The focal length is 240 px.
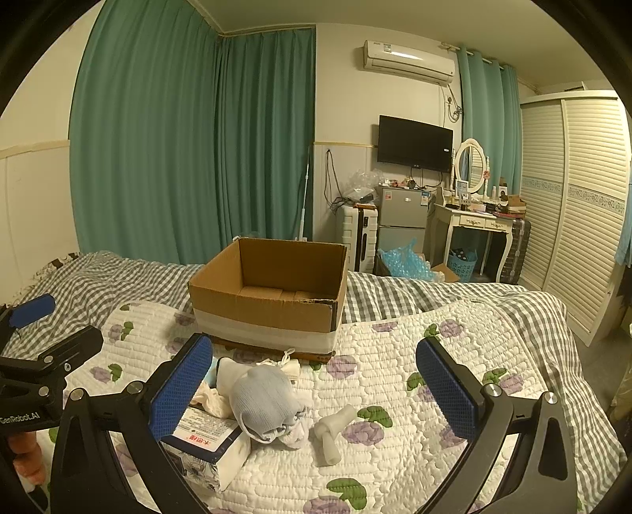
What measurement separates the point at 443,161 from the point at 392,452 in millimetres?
2242

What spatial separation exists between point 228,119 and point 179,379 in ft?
7.61

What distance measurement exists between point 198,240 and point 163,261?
481 mm

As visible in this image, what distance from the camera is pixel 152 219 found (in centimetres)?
118.8

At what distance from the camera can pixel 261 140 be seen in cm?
191.8

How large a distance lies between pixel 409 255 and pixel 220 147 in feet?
5.88

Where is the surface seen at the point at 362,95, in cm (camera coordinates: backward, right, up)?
(-170.8, 41.7, 147.5)

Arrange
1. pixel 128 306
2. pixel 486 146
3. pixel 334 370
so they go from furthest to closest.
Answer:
1. pixel 486 146
2. pixel 128 306
3. pixel 334 370

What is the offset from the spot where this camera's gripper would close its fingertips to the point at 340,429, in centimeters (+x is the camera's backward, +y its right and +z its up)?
(-10.3, 2.8, -15.1)

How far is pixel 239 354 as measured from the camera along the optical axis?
33.9cm

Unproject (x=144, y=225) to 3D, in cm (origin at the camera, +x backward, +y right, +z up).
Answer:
(-112.2, -96.0, 22.9)

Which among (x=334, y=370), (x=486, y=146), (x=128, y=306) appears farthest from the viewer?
(x=486, y=146)

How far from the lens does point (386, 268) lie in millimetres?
1568

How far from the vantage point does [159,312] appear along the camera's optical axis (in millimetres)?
389

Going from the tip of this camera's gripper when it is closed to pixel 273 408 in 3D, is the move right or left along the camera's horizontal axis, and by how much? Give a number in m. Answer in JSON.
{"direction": "left", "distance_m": 0.040}

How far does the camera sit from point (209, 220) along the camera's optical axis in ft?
6.36

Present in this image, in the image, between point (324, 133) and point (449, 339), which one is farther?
point (324, 133)

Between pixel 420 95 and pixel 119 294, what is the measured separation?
246.6 centimetres

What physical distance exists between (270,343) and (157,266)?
0.47m

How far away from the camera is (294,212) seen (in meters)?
2.17

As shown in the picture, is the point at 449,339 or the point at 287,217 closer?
the point at 449,339

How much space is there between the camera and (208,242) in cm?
194.8

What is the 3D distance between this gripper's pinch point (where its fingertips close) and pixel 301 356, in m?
0.22

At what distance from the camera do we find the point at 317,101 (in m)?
1.77

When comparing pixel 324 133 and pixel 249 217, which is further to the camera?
pixel 249 217

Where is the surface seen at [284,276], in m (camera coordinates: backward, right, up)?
(-0.479, -0.059, -0.022)

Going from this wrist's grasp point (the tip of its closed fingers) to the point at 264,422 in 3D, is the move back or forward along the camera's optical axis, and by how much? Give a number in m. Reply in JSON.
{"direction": "forward", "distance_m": 0.059}
